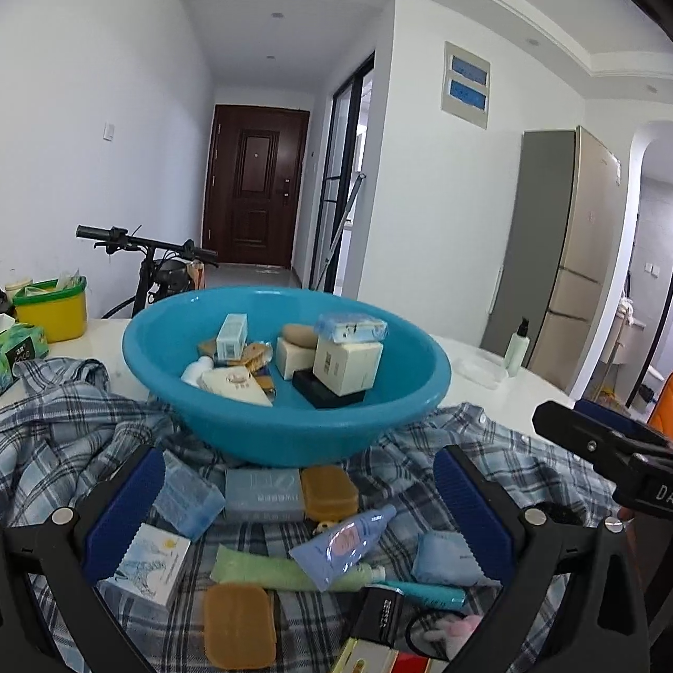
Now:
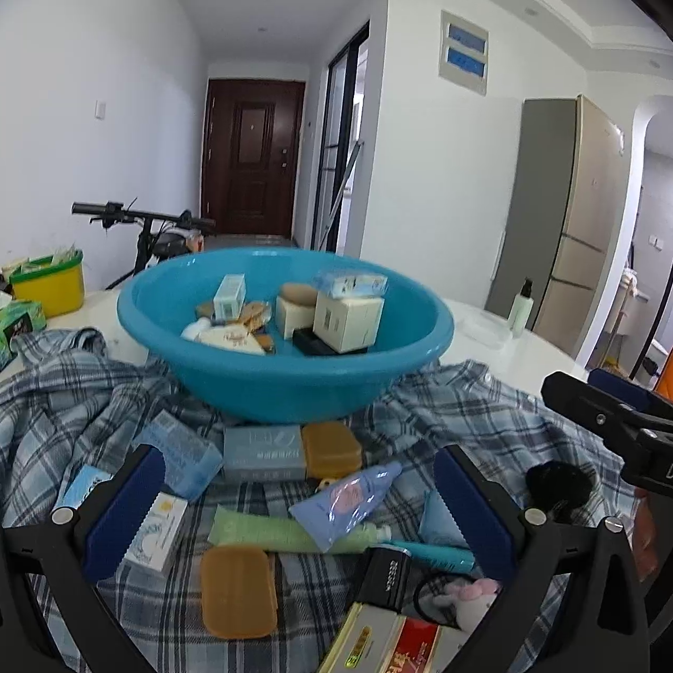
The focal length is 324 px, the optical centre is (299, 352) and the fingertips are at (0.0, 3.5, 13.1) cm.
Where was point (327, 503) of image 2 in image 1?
[325, 545]
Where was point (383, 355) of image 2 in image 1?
[383, 406]
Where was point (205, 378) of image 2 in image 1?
[207, 422]
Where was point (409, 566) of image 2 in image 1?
[401, 604]
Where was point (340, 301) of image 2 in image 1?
[341, 345]
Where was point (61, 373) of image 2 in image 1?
[64, 405]
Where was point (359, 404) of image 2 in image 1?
[357, 449]
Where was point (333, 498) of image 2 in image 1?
[330, 540]
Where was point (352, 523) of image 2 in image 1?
[348, 564]
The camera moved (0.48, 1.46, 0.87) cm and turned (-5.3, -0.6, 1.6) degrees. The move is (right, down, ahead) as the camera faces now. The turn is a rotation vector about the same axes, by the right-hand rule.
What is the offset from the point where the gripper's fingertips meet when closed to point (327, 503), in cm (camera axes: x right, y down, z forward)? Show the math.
In image 1: (325, 545)
Lens distortion: too large to triangulate
Depth ~ 18.5 cm
Right of the camera ~ 1.8 cm
Down from the camera ~ 9.4 cm
From the fingertips = (right, down, depth) - fingertips = (1.8, 9.4, 18.5) - (0.0, 3.5, 13.1) = (1.8, 5.9, 5.4) cm
Between the fingers? no
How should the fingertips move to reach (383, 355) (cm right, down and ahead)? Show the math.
In image 1: (383, 406)
Lens distortion: too large to triangulate
Depth ~ 21.3 cm
Right of the camera ~ 5.7 cm
Down from the camera ~ 0.2 cm
From the fingertips = (right, down, depth) - fingertips = (5.7, 0.2, 21.3) - (0.0, 3.5, 13.1) = (5.7, -3.3, 8.2) cm
Between the fingers? no
